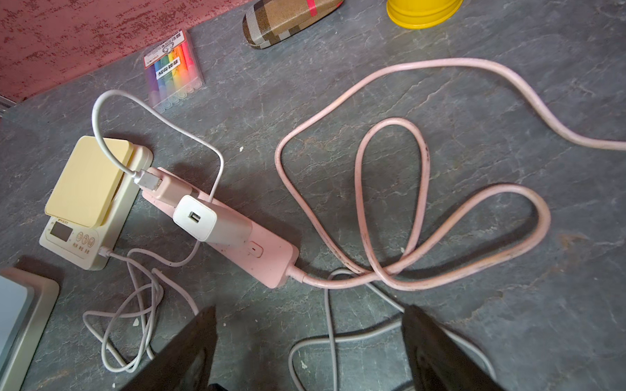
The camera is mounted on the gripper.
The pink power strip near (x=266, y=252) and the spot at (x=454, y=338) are 18.0 centimeters apart.
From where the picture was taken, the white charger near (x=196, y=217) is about 20.2 centimeters away.
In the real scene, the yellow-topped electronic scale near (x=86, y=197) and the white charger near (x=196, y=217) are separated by 25.9 centimeters, point to point.
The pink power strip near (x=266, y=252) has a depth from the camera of 23.9 centimeters.
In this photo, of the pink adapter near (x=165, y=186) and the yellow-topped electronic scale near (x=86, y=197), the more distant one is the yellow-topped electronic scale.
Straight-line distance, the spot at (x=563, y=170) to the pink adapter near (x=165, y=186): 38.1 centimeters.
